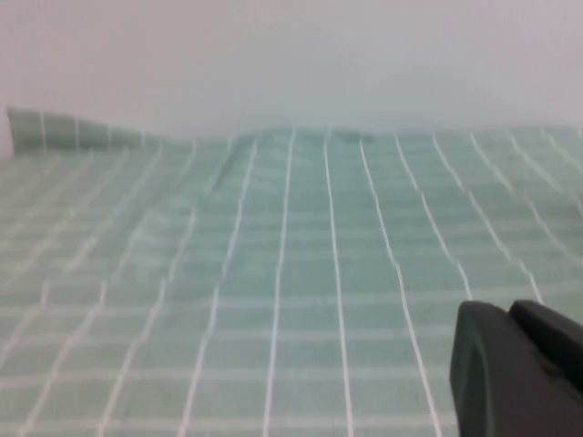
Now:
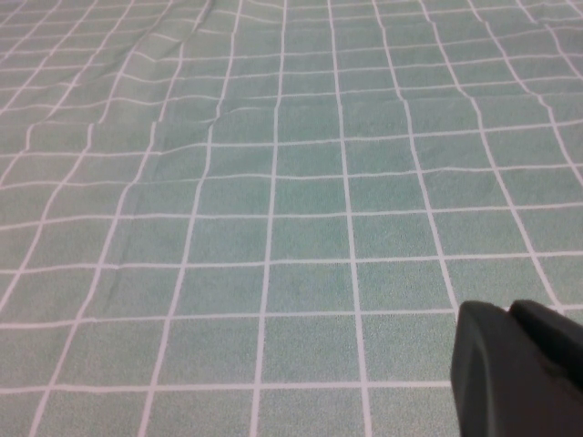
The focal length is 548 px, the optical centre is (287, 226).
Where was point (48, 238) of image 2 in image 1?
[54, 396]
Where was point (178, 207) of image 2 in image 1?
[183, 364]
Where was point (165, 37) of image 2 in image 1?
[179, 201]
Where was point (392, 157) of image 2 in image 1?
[386, 318]
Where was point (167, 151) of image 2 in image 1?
[174, 308]
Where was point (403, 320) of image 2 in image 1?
out of view
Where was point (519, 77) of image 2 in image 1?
[502, 244]
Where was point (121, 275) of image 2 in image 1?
[122, 435]
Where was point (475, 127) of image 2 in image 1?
[463, 290]
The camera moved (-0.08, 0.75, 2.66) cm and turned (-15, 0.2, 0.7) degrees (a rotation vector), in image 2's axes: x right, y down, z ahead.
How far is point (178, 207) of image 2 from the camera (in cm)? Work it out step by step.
In image 1: (183, 364)
Lens distortion: small
Without the rotation = (183, 364) rotated by (15, -0.2, -0.7) degrees = (185, 219)
Disparity in y = 219 - 207 = 12 px
Pixels from centre = 219 - 226 = -7 px
Depth = (focal length × move down - pixels from centre × move ahead) / disparity = (548 × 0.75 - (-7) × 2.66) / 12 = (411 - (-18.62)) / 12 = 429.62 / 12 = 35.8 cm
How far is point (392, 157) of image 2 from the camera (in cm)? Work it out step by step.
In image 1: (386, 318)
Lens distortion: small
Without the rotation = (386, 318) rotated by (15, -0.2, -0.7) degrees = (383, 172)
Disparity in y = 172 - 157 = 15 px
Pixels from centre = 172 - 226 = -54 px
Depth = (focal length × move down - pixels from centre × move ahead) / disparity = (548 × 0.75 - (-54) × 2.66) / 15 = (411 - (-143.64)) / 15 = 554.64 / 15 = 37.0 cm
